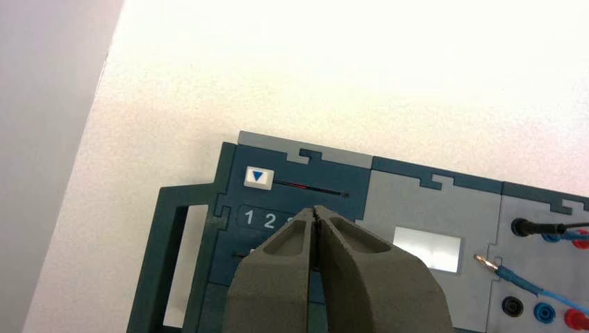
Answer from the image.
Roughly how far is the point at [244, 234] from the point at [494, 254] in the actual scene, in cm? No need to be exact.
Straight line: 18 cm.
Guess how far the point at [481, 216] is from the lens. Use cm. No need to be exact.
It's about 22 cm away.
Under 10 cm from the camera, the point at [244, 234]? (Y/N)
N
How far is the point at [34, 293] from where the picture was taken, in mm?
I'd estimate 289 mm.
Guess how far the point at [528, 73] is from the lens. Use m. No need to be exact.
About 0.33 m from the camera.
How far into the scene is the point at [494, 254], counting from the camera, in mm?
217 mm.
